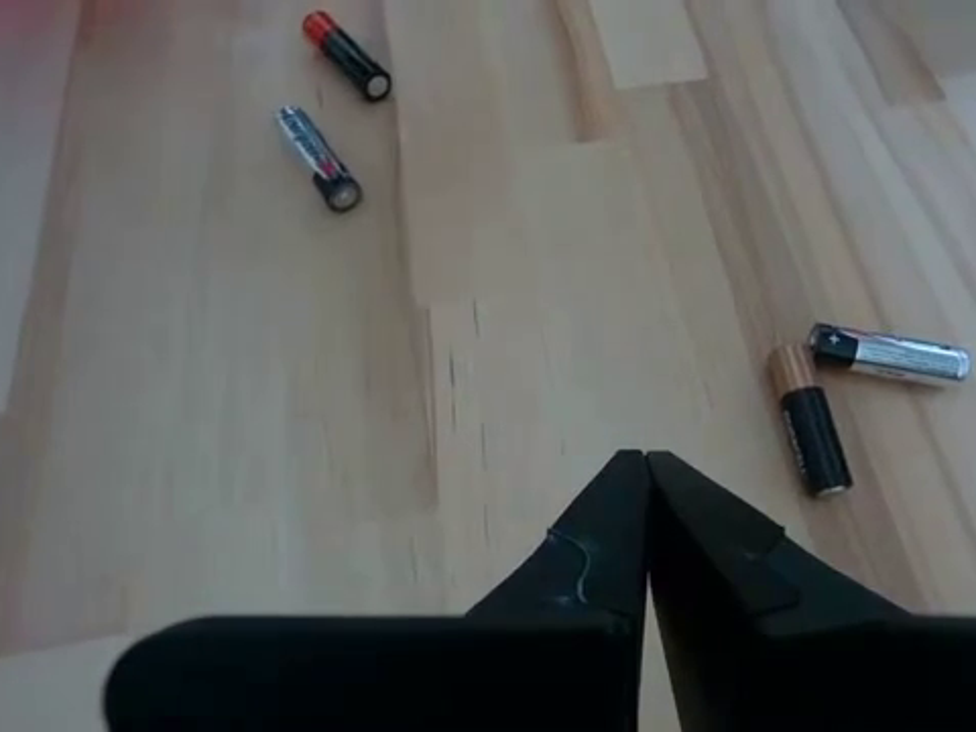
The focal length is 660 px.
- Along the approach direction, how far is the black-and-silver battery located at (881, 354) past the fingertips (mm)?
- Looks like 104 millimeters.
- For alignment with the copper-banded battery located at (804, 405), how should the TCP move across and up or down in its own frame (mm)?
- Go 59 millimeters to the right and 27 millimeters down.
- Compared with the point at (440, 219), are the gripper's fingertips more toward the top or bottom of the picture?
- The gripper's fingertips are nearer the bottom of the picture than the point at (440, 219).
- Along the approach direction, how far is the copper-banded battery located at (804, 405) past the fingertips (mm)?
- Looks like 92 millimeters.
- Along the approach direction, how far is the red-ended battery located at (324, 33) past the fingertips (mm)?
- Looks like 213 millimeters.
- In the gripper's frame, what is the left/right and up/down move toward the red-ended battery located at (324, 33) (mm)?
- The in-plane displacement from the gripper axis to the red-ended battery located at (324, 33) amounts to 119 millimeters to the left and 91 millimeters up.
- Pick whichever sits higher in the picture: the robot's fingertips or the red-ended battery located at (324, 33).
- In the picture, the red-ended battery located at (324, 33) appears higher than the robot's fingertips.
